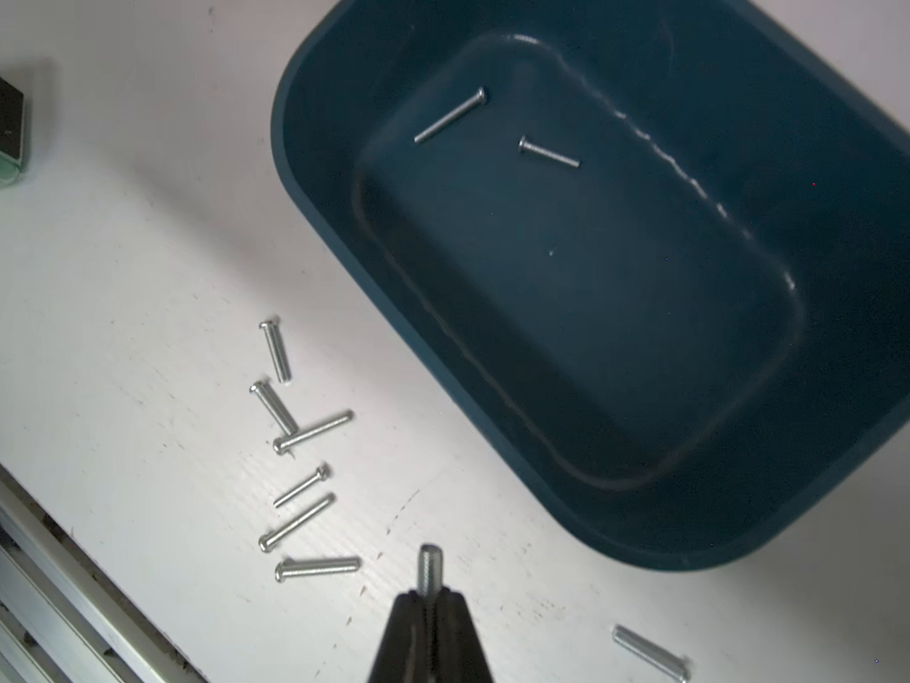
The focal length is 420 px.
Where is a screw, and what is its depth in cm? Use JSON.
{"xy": [288, 569], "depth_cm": 21.9}
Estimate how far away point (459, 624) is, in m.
0.08
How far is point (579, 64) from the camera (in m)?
0.22
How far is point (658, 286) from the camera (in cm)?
20.6
